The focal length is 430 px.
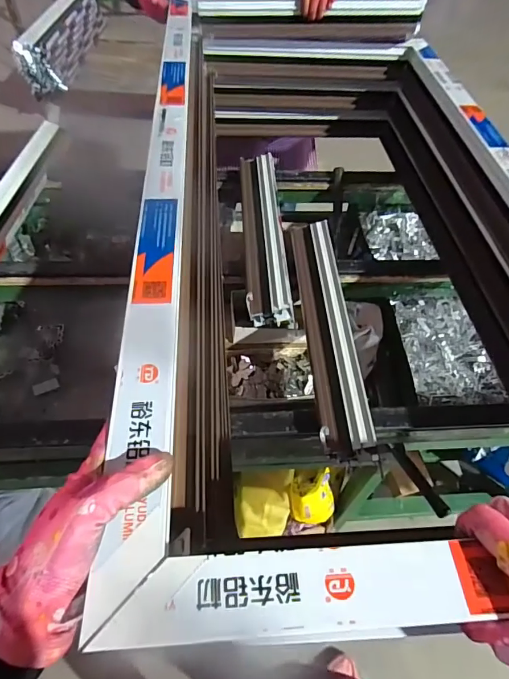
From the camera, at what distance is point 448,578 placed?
26.0cm

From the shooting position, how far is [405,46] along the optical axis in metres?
1.036

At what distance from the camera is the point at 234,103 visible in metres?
1.131

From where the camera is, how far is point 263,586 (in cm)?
25.1

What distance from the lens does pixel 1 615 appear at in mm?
236

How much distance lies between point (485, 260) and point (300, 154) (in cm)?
76.8

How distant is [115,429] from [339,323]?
48.9 cm

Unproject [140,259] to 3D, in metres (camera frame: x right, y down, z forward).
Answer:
(-0.109, -0.077, 0.410)

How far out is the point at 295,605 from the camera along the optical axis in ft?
0.808

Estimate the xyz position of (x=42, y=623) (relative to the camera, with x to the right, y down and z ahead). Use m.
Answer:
(-0.122, 0.164, 0.246)

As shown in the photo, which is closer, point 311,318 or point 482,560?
point 482,560

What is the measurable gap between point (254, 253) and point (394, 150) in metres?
0.543

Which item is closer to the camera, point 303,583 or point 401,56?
point 303,583

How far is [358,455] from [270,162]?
2.395ft

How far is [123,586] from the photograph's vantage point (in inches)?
9.78

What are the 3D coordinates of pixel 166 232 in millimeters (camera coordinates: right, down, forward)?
(-91, -111, 441)

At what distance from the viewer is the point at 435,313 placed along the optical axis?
3.342ft

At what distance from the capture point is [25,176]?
36.21 inches

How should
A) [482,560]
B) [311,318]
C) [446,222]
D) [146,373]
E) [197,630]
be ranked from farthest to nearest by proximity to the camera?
[446,222], [311,318], [146,373], [482,560], [197,630]

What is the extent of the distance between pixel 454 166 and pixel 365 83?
16.07 inches

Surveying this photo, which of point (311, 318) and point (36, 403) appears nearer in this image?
point (311, 318)

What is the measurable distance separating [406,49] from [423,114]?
0.640ft

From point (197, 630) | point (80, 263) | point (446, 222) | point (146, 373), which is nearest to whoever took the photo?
point (197, 630)
